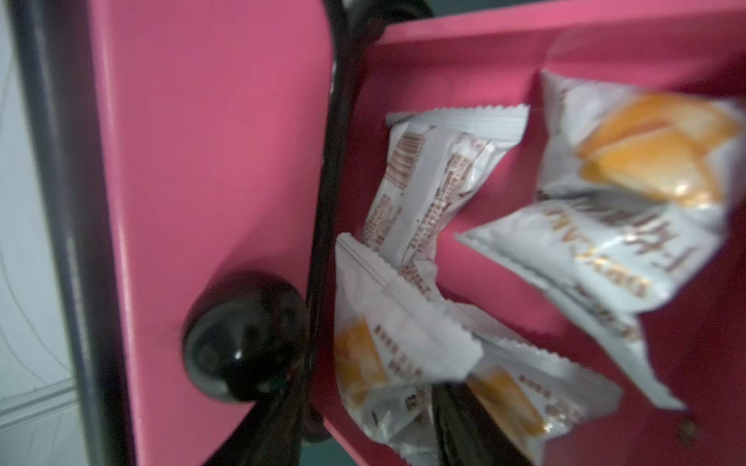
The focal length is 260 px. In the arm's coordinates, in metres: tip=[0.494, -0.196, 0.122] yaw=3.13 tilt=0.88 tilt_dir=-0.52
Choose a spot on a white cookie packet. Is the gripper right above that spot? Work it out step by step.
White cookie packet: pixel (620, 232)
Going straight down, the gripper lands at: (370, 374)
Gap right in the picture ≈ 0.062 m
Gap up in the picture ≈ 0.052 m
Picture right, in the arm's axes = (cos(yaw), sin(yaw)) = (cos(3.13), sin(3.13)) = (-1.000, 0.012)
Picture up, in the arm's axes = (-sin(yaw), cos(yaw)) = (-0.012, -1.000)
Move = gap right · picture right + gap up · picture up = 0.062 · (-1.000, 0.012) + 0.052 · (-0.012, -1.000) = (-0.063, -0.051) m
Target = tip + move = (0.494, -0.196) + (-0.063, -0.051) = (0.431, -0.247) m
Length of the move = √((-0.063)² + (-0.051)²) = 0.081 m
Lined up (within 0.02 m)? 0.081 ≥ 0.02, so no
